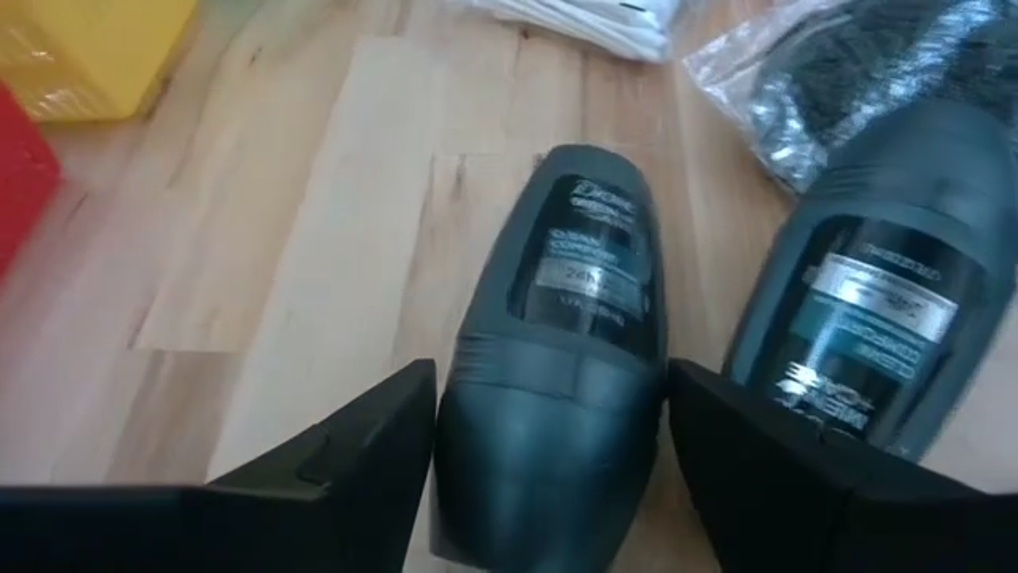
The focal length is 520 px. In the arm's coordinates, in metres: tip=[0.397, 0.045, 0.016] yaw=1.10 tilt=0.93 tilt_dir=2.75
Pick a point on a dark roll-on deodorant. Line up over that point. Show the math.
Dark roll-on deodorant: pixel (567, 303)
Going straight down, the gripper lands at: (560, 381)
Error right in the picture ≈ 0.003 m
Error up in the picture ≈ 0.013 m
Picture right, in the arm's axes = (cos(yaw), sin(yaw)) = (cos(1.10), sin(1.10)) = (0.454, 0.891)
Picture up, in the arm's axes = (-sin(yaw), cos(yaw)) = (-0.891, 0.454)
Move = error right * picture right + error up * picture up = 0.003 * (0.454, 0.891) + 0.013 * (-0.891, 0.454) = (-0.010, 0.009) m
New position = tip + move = (0.397, 0.045) + (-0.010, 0.009) = (0.387, 0.054) m
Length of the move = sqrt((-0.010)^2 + 0.009^2) = 0.013 m
Lined up already (within 0.02 m)? 0.013 < 0.02, so yes
